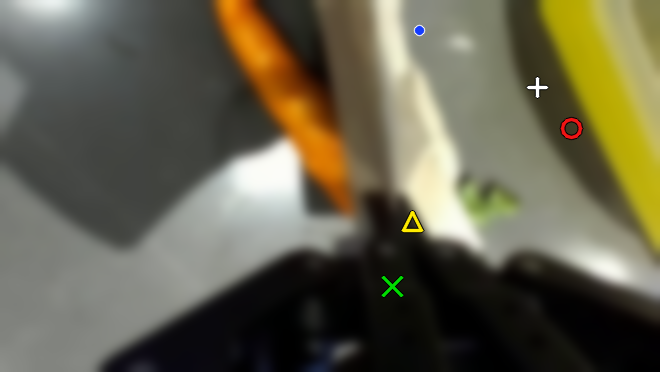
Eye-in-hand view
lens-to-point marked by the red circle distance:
29 cm.
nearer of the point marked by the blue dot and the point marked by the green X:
The point marked by the green X.
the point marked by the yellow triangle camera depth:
15 cm.
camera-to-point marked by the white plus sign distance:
28 cm.
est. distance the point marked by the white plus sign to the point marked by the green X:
21 cm.
